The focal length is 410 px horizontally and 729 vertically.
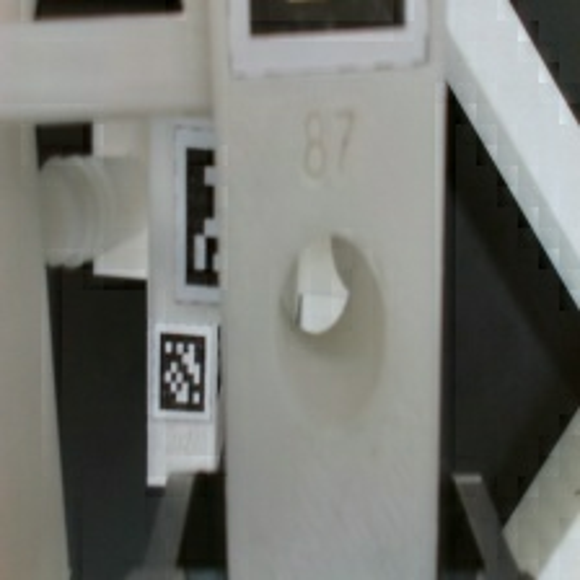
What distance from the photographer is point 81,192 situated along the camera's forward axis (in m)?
0.098

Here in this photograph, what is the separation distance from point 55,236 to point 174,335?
9.4 cm

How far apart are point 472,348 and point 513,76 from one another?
77 millimetres

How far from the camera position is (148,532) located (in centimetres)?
22.5

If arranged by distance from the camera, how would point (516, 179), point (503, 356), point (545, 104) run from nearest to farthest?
1. point (545, 104)
2. point (516, 179)
3. point (503, 356)

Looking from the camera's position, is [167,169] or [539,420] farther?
[539,420]

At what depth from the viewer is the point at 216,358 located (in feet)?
0.605

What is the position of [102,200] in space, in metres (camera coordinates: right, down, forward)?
(-0.049, -0.012, 0.104)

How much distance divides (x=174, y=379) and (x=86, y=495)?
0.084 meters

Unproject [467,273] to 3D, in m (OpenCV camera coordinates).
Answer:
(0.086, -0.003, 0.203)

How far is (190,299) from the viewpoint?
10.8cm

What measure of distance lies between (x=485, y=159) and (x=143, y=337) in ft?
0.587

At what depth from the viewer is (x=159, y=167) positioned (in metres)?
0.106

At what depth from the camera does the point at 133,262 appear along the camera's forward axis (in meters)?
0.134

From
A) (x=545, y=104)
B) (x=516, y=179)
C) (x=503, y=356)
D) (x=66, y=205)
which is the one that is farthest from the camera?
(x=503, y=356)

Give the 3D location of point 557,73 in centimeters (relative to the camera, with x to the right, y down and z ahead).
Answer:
(12.4, -5.6, 19.3)

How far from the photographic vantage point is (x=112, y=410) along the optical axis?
220mm

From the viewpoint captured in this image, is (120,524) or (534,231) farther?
(120,524)

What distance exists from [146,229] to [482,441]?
17.4 centimetres

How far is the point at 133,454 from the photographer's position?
0.727 feet

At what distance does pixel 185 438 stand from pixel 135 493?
59 millimetres

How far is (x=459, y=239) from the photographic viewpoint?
0.662ft

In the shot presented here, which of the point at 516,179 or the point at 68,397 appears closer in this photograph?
the point at 516,179
